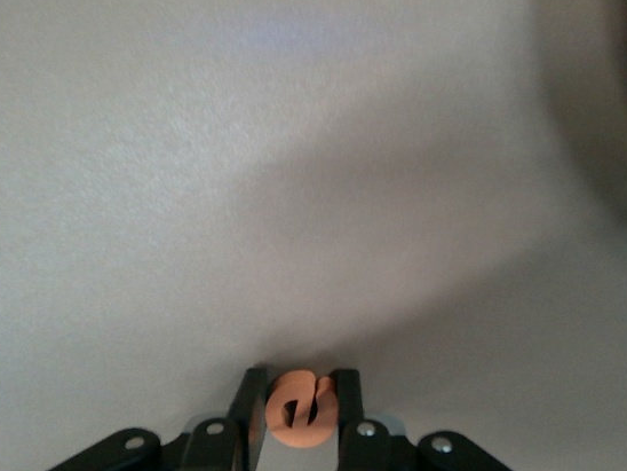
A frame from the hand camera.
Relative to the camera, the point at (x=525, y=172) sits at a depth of 13.9 centimetres.
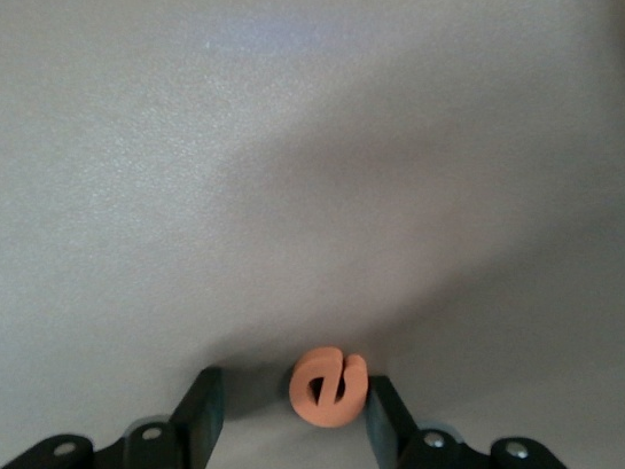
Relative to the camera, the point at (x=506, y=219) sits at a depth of 13.5 centimetres.
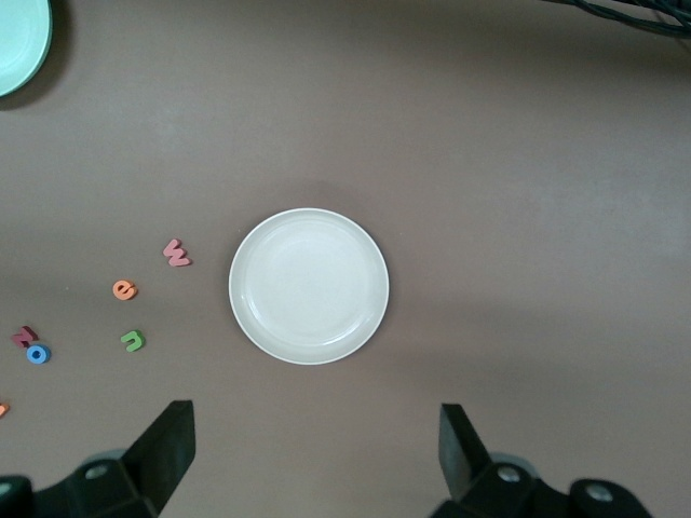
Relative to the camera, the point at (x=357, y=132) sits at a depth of 51.7 centimetres.
